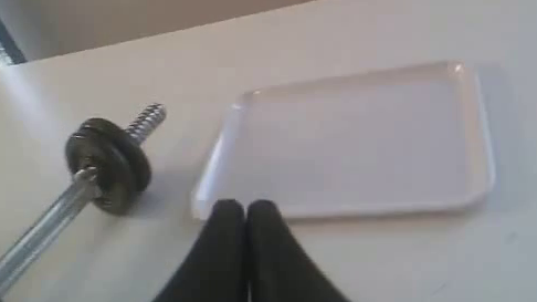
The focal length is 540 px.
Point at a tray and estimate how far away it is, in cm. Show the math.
Location: (356, 148)
Edges: (207, 160), (489, 132)
Apparent size = √((489 − 207)² + (160 − 132)²) = 283 px
Real size ≈ 26.3 cm
Depth = focal length × real size ÷ apparent size = 540 × 26.3 ÷ 283 = 50.2 cm
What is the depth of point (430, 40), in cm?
62.3
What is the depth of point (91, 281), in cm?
47.8
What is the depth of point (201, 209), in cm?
50.5
